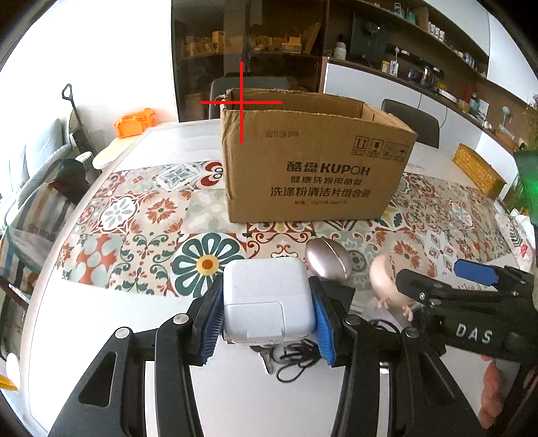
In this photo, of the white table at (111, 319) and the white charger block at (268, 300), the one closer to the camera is the white charger block.
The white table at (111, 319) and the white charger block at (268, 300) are 21.1 centimetres apart.
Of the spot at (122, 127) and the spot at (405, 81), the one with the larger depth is the spot at (122, 127).
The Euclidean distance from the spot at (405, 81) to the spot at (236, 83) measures 99.3 centimetres.
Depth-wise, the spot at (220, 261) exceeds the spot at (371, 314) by 5.9 centimetres.
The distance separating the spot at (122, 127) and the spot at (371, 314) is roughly 171.5 centimetres.
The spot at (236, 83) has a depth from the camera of 76.7 centimetres.
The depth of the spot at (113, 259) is 22.6 centimetres.
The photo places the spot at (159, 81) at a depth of 109.3 centimetres.
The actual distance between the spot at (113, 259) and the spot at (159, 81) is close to 155.5 centimetres.
